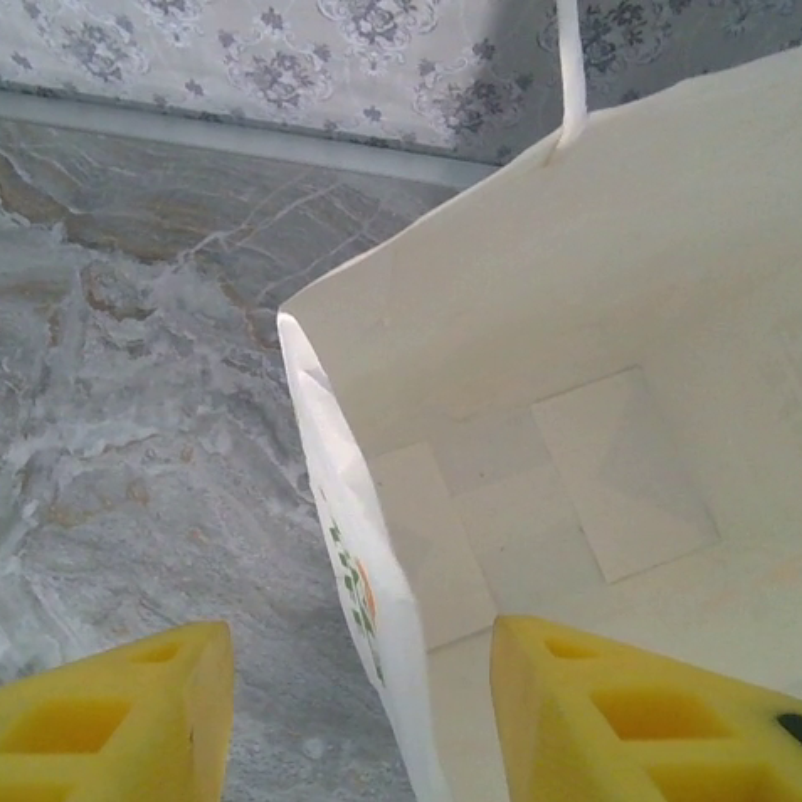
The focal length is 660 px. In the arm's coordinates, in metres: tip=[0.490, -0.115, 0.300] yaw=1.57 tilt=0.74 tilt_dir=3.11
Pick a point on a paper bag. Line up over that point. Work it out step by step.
Paper bag: pixel (634, 427)
Spot straight below the gripper: (342, 615)
Gap right in the image ≈ 0.146 m
Gap up in the image ≈ 0.092 m
Image right, in the arm's axes = (cos(yaw), sin(yaw)) = (cos(1.57), sin(1.57)) = (0.001, 1.000)
Image up, in the arm's axes = (-sin(yaw), cos(yaw)) = (-1.000, 0.001)
Move = gap right × image right + gap up × image up = 0.146 × (0.001, 1.000) + 0.092 × (-1.000, 0.001) = (-0.092, 0.146) m
New position = tip + move = (0.490, -0.115) + (-0.092, 0.146) = (0.398, 0.031) m
Distance to move = √((-0.092)² + 0.146²) = 0.173 m
Lined up already (within 0.02 m)? 0.173 ≥ 0.02, so no
